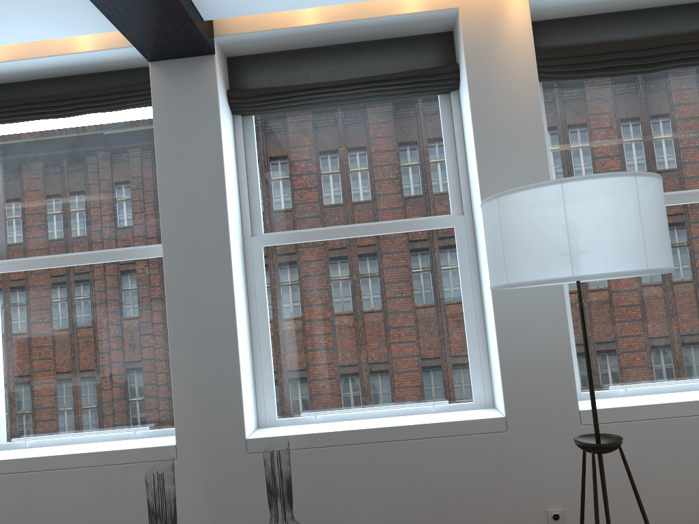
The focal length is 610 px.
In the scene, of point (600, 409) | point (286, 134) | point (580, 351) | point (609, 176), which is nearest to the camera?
point (609, 176)

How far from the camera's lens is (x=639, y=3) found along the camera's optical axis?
11.9ft

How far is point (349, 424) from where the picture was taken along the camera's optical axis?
11.5 ft

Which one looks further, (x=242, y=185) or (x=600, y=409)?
(x=242, y=185)

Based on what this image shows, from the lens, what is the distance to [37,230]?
391 centimetres

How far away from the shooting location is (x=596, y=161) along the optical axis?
3.74 metres

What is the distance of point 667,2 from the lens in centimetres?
366

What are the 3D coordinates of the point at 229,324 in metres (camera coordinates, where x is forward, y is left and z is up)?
(3.42, 0.68, -0.35)

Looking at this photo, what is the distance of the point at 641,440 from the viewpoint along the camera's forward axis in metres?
3.25

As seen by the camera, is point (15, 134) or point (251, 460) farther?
point (15, 134)

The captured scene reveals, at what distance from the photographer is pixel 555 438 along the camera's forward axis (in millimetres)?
3271

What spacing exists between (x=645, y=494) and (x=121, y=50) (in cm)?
387

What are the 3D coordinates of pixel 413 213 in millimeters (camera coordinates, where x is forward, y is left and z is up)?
(3779, -398, 300)

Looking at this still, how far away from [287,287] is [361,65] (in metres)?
1.46

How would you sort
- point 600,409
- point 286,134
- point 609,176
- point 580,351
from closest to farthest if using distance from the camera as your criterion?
point 609,176 < point 600,409 < point 580,351 < point 286,134

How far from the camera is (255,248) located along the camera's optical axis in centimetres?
377

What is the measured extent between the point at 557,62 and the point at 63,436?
148 inches

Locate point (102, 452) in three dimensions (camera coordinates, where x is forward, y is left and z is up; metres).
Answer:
(3.40, 1.39, -1.07)

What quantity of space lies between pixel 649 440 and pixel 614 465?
0.76 ft

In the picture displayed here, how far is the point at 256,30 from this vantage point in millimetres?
3539

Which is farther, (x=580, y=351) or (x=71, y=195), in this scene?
(x=71, y=195)

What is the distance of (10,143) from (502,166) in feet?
10.3

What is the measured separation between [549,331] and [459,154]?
3.96 feet
